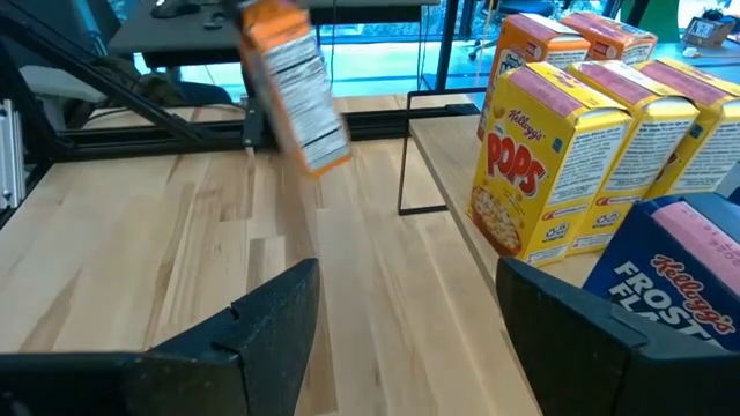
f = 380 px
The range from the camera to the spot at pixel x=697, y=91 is 21.9 centimetres.
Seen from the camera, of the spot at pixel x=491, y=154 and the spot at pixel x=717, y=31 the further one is the spot at pixel x=717, y=31.
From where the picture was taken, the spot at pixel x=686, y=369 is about 4.7 centimetres away.
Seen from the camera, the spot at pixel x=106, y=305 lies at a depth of 40.5 centimetres.
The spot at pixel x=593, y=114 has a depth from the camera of 19.6 centimetres.
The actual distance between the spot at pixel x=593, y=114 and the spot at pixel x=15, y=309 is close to 56.2 centimetres.
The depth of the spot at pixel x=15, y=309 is 39.7 centimetres.
